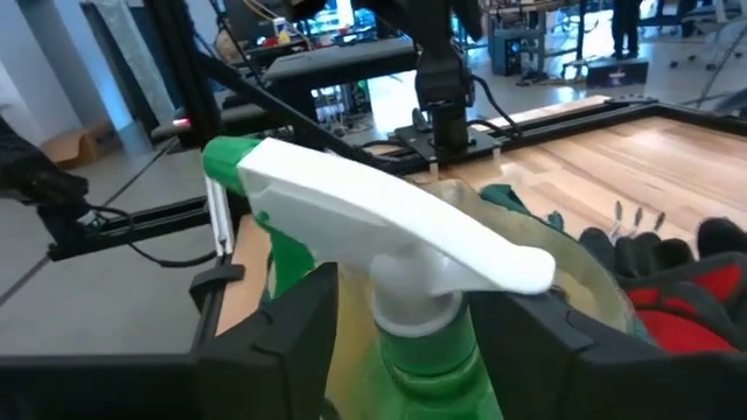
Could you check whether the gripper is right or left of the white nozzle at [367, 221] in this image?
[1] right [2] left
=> 1
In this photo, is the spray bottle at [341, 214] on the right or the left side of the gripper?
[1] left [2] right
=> 1
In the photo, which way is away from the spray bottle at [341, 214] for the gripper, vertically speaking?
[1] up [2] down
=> 2
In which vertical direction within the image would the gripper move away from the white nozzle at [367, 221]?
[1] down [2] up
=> 1
